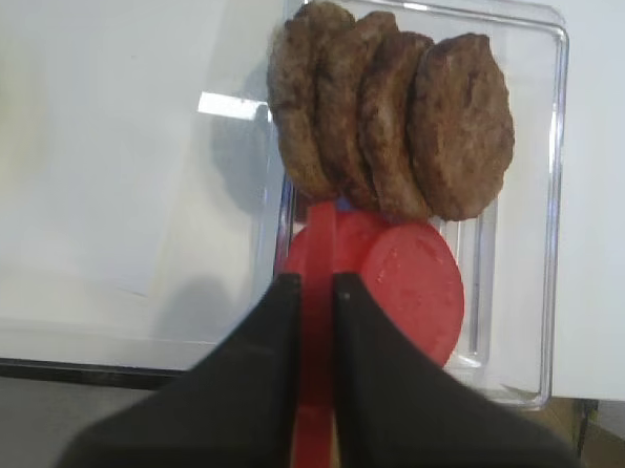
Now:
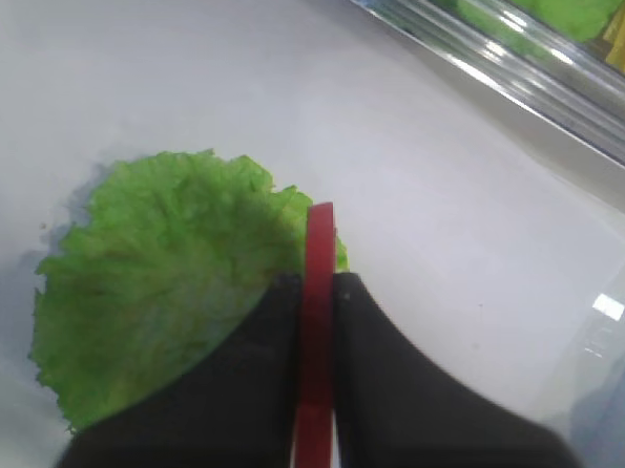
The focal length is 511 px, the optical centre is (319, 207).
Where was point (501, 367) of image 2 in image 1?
[162, 70]
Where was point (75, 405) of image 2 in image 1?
out of view
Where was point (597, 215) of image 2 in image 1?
out of view
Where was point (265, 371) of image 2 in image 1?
on the gripper
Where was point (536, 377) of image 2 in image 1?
[198, 69]
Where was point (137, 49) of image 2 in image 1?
out of view
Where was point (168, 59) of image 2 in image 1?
out of view
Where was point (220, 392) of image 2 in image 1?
on the gripper
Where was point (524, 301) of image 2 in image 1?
[161, 9]
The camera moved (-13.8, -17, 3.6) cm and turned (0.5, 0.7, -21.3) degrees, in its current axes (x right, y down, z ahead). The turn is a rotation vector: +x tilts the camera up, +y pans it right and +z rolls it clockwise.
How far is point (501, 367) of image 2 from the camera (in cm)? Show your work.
In image 1: (162, 70)
Lens distortion: small
Corrected for the turn = (162, 70) rotated by (-0.5, -0.7, 21.3) degrees = (216, 25)
Disparity in y = 25 - 367 = -342 px
Pixels from centre = 25 - 207 = -182 px
Depth = (focal length · move down - pixels from centre · move ahead) / disparity = (511 · (-17) - (-182) · 3.6) / (-342) = (-8687 - (-655.2)) / (-342) = -8031.8 / (-342) = 23.5 cm
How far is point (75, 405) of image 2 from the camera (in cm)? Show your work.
In image 1: out of view, so can't triangulate
Depth ≈ 18.5 cm
